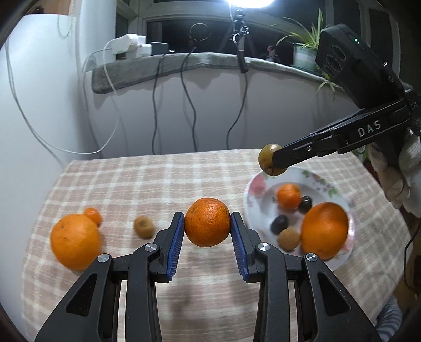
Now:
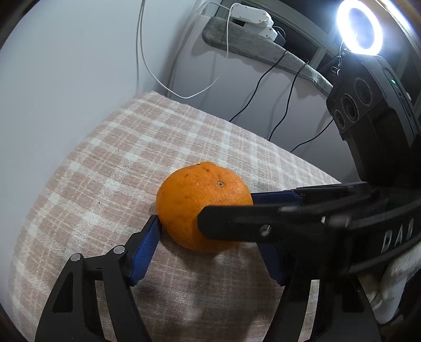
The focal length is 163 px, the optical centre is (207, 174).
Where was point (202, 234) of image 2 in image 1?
moved
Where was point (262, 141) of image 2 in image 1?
[155, 159]
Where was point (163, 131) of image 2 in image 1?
[73, 194]
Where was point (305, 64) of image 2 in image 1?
[189, 53]
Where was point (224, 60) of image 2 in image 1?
[120, 98]
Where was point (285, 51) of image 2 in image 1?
[161, 57]
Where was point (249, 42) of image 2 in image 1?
[128, 71]
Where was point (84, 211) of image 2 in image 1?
[40, 259]
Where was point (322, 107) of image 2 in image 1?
[235, 81]
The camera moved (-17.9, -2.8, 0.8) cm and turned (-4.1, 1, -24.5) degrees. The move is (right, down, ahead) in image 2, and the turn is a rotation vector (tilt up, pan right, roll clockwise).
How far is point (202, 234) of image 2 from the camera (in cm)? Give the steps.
In image 1: it moved, so can't triangulate
Depth by eye ~ 9.1 cm
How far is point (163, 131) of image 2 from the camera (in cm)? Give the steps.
In image 1: (73, 194)
Lens distortion: too large to triangulate
Depth by eye ~ 20.5 cm
